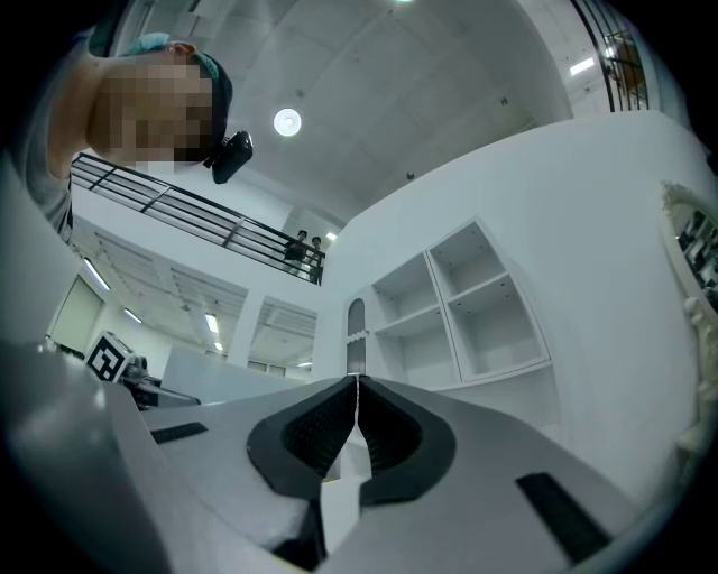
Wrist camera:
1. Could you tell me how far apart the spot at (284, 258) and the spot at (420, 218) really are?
Measured in 3D, the distance from the spot at (284, 258) to the spot at (420, 218) is 7.3 ft.
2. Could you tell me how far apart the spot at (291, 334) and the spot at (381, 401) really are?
Measured in 3D, the distance from the spot at (291, 334) to the spot at (381, 401) is 11.3 ft.
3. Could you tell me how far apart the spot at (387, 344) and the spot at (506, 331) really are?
Measured in 3D, the distance from the spot at (387, 344) to the spot at (506, 331) is 2.0 ft.
